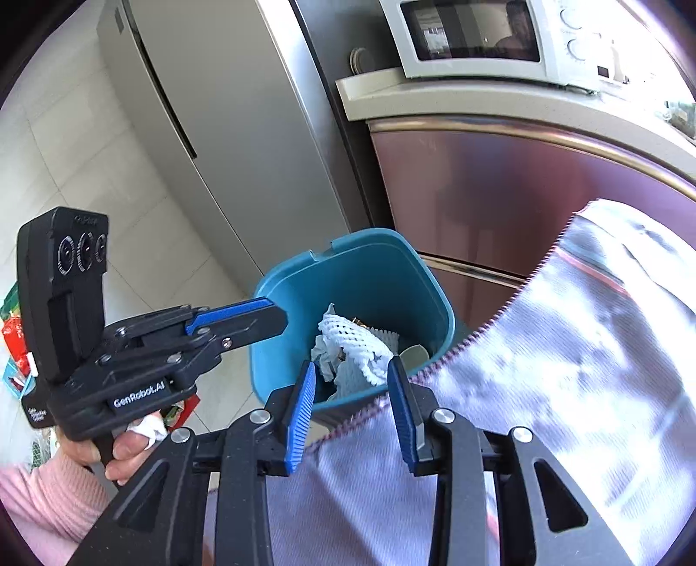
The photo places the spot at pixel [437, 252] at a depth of 60.2 cm.
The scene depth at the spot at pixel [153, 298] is 94.1 cm.
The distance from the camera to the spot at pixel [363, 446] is 11.9 cm.
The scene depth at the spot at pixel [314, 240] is 66.5 cm.
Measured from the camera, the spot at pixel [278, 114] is 40.4 cm away.
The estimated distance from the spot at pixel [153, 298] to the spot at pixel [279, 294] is 96.6 cm.
